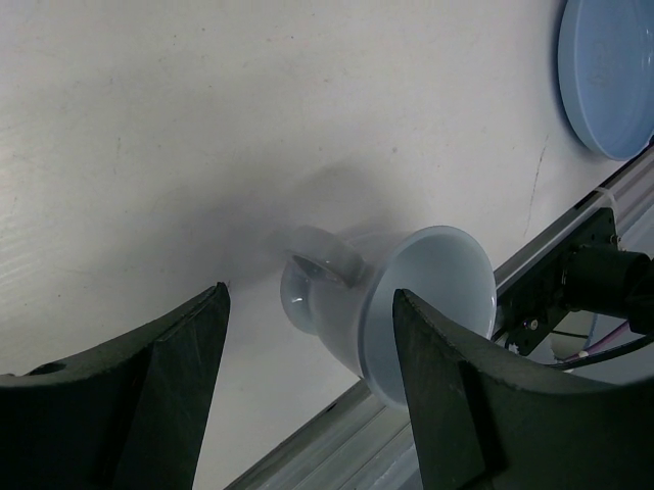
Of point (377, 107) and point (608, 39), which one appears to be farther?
point (608, 39)

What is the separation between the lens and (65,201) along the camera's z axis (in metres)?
0.18

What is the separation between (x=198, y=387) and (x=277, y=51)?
189 millimetres

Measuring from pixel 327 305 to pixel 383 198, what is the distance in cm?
11.6

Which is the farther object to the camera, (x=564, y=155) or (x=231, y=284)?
(x=564, y=155)

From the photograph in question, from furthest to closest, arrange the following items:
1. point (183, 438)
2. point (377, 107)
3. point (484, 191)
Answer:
point (484, 191) > point (377, 107) > point (183, 438)

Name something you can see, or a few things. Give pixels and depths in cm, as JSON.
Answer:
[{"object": "smooth blue plate", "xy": [608, 71], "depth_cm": 40.9}, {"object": "white bench", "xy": [154, 123], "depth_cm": 19.7}]

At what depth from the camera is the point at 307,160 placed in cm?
24.4

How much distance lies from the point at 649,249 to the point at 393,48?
1.547ft

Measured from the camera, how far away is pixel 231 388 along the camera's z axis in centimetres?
23.3

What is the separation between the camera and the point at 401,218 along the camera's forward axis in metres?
0.29

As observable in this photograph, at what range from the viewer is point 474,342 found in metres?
0.09

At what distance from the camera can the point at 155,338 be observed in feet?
0.31

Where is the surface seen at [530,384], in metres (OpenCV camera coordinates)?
(0.032, 0.021, 0.062)

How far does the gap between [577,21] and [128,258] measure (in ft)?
1.32

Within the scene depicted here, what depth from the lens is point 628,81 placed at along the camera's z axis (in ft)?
1.40

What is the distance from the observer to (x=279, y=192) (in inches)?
9.30

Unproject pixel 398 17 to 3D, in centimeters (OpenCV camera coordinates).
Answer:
(4.9, -15.6, 26.9)
